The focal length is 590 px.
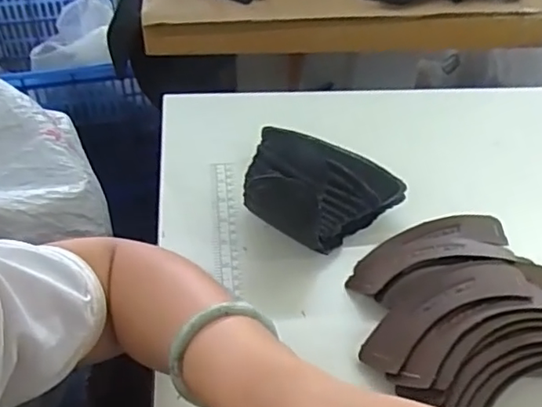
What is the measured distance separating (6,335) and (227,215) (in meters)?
0.250

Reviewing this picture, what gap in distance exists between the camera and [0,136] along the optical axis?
595mm

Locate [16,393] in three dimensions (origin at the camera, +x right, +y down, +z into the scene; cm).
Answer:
(-14.3, 10.7, 33.1)

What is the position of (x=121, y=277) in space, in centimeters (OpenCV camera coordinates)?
(-9.6, 4.8, 37.8)

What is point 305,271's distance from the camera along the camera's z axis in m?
0.492

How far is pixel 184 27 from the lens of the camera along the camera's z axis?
72.0 centimetres

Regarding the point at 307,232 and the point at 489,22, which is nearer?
the point at 307,232

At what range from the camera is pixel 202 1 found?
0.740 m

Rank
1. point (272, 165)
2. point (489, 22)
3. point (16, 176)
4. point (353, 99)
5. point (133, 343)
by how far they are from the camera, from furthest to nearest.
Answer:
point (489, 22) > point (353, 99) > point (16, 176) > point (272, 165) > point (133, 343)

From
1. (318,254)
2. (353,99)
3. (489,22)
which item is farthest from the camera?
(489,22)

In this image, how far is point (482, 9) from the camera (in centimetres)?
75.8

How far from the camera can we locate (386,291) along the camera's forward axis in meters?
0.456

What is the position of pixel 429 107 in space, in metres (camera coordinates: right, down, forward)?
(0.178, -0.108, 0.665)

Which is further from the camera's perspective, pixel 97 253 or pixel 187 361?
pixel 97 253

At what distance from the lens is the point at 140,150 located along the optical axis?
1.072 metres

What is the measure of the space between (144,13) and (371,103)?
0.300 metres

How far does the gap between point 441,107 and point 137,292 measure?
0.433 meters

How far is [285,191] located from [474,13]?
45.8cm

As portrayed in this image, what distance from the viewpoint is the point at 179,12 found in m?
0.710

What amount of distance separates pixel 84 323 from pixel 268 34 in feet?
1.609

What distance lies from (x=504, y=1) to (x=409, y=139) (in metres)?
0.258

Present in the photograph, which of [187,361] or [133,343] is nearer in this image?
[187,361]

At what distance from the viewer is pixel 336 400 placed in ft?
0.747
